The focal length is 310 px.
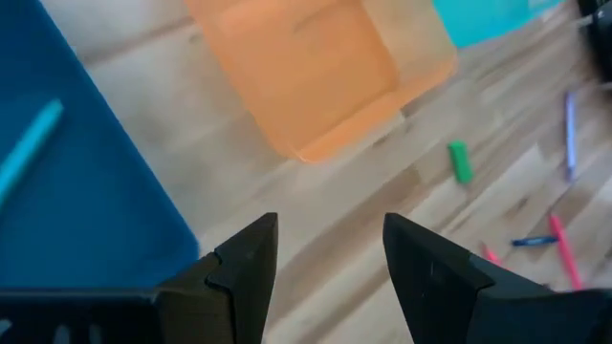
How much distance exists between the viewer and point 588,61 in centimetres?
47.1

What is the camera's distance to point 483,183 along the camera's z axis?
1.264 ft

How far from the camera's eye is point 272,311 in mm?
285

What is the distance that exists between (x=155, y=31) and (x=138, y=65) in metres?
0.033

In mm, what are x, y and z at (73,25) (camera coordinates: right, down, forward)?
(-180, -115, 235)

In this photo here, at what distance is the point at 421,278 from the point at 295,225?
0.221 meters

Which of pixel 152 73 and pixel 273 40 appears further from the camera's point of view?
pixel 273 40

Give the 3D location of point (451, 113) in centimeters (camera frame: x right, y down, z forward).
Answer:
(17.2, -7.4, 37.0)

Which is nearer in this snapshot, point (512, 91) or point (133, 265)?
point (133, 265)

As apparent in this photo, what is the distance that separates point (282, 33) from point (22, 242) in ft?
0.881

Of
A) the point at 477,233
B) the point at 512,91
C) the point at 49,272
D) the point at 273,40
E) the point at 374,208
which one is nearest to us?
the point at 49,272

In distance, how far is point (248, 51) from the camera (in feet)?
0.931

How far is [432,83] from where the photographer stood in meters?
0.295

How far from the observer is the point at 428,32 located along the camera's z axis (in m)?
0.299

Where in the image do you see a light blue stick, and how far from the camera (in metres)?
(28,148), 0.219 metres

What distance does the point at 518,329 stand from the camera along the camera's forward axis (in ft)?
0.164

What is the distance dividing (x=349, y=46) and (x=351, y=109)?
0.066 m

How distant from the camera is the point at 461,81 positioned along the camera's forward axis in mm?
377
